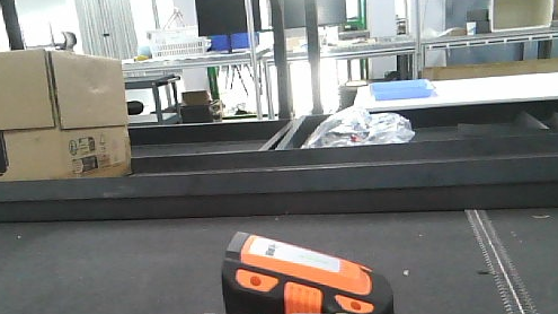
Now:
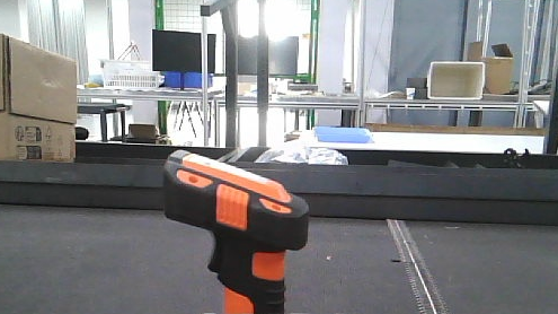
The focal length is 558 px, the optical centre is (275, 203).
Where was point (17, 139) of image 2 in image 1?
[72, 153]
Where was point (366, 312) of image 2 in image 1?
out of view
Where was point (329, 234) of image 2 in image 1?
[403, 237]
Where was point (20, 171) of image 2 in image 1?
[78, 188]
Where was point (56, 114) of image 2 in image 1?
[107, 119]
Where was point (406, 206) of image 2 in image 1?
[486, 194]
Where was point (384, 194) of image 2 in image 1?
[461, 184]
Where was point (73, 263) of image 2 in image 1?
[139, 298]
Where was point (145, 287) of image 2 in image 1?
out of view
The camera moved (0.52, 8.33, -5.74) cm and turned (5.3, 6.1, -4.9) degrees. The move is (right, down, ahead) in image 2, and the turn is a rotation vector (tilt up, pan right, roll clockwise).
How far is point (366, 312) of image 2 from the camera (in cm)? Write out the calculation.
In image 1: out of view, so can't triangulate
Estimated depth ≈ 57.0 cm
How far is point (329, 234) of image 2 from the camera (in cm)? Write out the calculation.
In image 1: (403, 237)
Lens distortion: small
Corrected for the turn = (403, 237) rotated by (-5.3, -6.1, 4.9) degrees = (337, 296)
Parallax in y = 296 − 234 = 62 px
Pixels from centre = 296 − 203 = 93 px
Depth = (focal length × move down − pixels from centre × move ahead) ÷ parallax = (558 × 8.33 − 93 × (-5.74)) ÷ 62 = (4648.14 − (-533.82)) ÷ 62 = 5181.96 ÷ 62 = 83.6 cm
